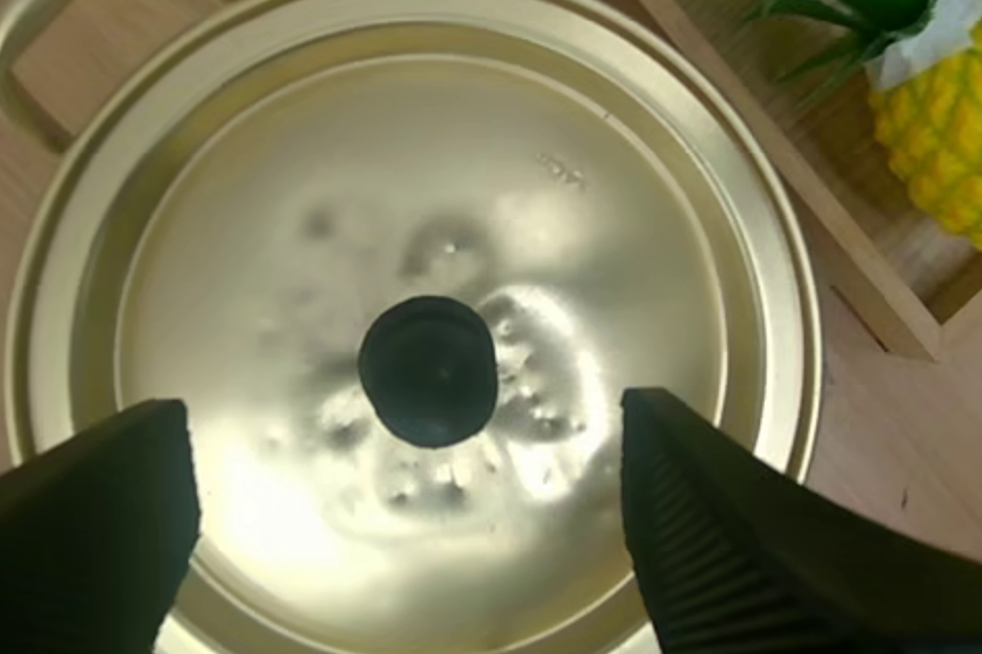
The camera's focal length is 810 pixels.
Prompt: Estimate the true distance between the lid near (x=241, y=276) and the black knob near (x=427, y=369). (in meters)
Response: That's roughly 0.053 meters.

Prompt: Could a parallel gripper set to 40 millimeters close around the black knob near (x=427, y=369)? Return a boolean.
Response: True

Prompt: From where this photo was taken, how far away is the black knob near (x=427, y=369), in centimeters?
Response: Close to 14.5 centimeters.

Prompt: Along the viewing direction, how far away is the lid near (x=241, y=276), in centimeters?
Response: It's 17.2 centimeters away.

